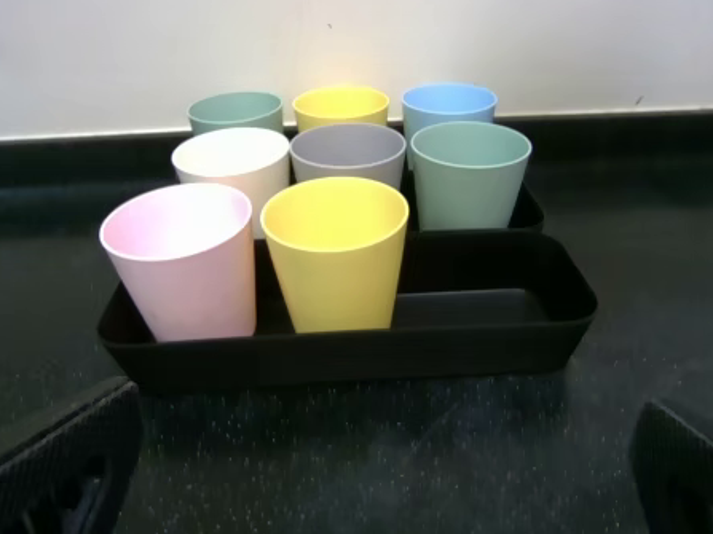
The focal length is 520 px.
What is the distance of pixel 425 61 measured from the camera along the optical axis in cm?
47.9

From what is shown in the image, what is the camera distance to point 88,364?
31.3 centimetres

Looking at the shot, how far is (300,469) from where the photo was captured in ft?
0.81

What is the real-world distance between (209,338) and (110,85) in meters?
0.34

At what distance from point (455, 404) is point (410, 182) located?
176 mm

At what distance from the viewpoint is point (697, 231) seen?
0.40m

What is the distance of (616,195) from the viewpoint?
454mm

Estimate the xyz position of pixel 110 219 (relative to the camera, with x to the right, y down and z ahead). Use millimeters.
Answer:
(-131, -26, 275)

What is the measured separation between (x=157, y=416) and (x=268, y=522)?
90mm

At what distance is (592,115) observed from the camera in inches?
19.44

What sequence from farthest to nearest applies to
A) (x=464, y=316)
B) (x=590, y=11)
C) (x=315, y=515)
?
(x=590, y=11), (x=464, y=316), (x=315, y=515)

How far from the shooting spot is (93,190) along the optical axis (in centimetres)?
50.7

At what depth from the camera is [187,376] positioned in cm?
27.8

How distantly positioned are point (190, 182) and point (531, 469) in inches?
10.05

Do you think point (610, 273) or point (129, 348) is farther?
point (610, 273)

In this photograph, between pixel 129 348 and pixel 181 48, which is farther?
pixel 181 48

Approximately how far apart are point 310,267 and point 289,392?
3.11 inches

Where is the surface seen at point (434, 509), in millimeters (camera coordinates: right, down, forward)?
(35, 108, 230)

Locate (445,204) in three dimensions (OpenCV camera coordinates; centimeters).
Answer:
(6.0, -4.2, 34.5)

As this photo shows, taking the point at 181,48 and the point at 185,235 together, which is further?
the point at 181,48

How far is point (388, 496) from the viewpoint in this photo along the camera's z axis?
23.5 centimetres

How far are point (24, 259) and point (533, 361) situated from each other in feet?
1.28

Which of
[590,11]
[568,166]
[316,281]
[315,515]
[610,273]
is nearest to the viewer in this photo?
[315,515]
